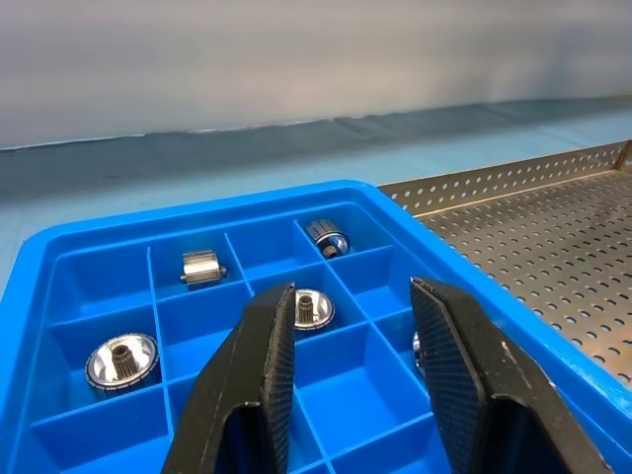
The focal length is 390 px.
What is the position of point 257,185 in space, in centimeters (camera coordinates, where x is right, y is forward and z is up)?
(-6.4, 42.6, 6.0)

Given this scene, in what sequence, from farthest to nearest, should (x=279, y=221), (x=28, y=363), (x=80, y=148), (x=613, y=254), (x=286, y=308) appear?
(x=80, y=148) → (x=613, y=254) → (x=279, y=221) → (x=28, y=363) → (x=286, y=308)

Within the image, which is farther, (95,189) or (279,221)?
(95,189)

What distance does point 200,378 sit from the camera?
0.066 meters

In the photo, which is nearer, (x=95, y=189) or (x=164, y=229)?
(x=164, y=229)

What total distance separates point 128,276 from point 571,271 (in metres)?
0.327

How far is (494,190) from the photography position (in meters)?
0.417

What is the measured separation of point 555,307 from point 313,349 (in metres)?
0.188

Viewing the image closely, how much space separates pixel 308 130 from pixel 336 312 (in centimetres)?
40.4

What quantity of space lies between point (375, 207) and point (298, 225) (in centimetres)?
5.5

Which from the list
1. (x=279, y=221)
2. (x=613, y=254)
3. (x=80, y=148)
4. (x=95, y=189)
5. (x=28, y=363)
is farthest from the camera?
(x=80, y=148)

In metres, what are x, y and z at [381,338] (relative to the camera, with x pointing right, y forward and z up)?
(0.032, 0.189, -0.048)

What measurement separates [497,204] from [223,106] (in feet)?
1.295

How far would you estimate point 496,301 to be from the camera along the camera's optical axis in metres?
0.187

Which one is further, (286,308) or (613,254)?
(613,254)

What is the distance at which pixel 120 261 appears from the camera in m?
0.238

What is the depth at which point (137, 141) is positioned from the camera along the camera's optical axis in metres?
0.514

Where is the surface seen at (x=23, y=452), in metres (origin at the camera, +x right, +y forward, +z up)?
(-0.103, 0.137, -0.075)

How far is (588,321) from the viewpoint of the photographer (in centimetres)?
26.1

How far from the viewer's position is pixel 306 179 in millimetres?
444

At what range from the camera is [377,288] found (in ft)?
0.874

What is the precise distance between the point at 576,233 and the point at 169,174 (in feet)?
1.381

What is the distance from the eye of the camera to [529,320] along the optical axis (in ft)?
0.580
